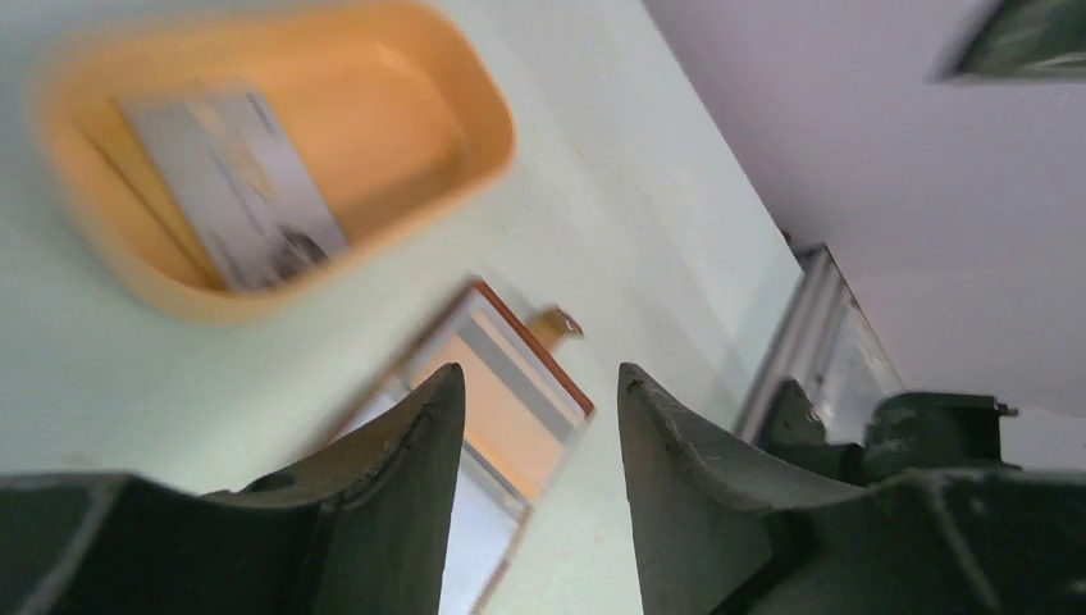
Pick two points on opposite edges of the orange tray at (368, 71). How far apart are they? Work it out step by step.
Actual size: about 19.6 cm
Edge pixels: (71, 189), (514, 133)
Size in pixels = sqrt((514 - 71)^2 + (189 - 133)^2) = 447 px
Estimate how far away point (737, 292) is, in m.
0.471
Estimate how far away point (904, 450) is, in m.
0.326
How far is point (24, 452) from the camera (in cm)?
17.3
